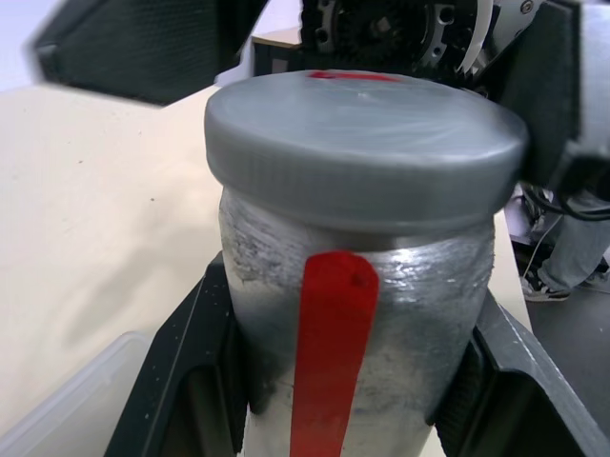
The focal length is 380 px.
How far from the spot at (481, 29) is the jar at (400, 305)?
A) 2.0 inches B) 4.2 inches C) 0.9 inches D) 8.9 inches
B
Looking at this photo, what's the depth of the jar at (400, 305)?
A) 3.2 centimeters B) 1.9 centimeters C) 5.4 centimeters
C
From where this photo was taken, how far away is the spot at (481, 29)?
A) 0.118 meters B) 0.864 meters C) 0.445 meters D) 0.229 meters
A
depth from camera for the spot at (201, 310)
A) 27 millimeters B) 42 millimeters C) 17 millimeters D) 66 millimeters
D
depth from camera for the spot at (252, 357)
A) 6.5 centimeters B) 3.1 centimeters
A
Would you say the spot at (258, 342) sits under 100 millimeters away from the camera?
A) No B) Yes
B
